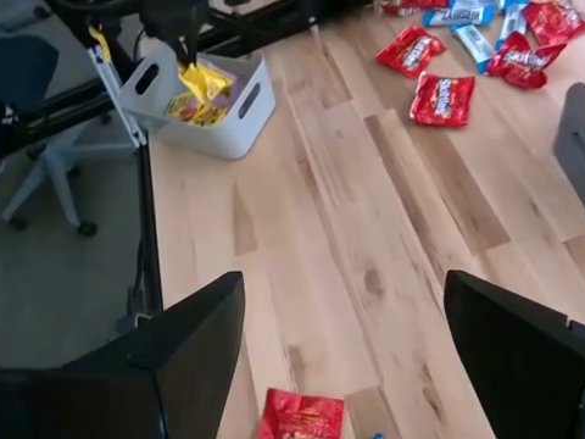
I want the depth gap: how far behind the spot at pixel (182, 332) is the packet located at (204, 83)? 47.9 cm
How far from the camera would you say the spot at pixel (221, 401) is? 9.0 cm
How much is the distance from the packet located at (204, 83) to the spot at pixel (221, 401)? 52.5 cm
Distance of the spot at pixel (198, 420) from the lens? 7.6 cm
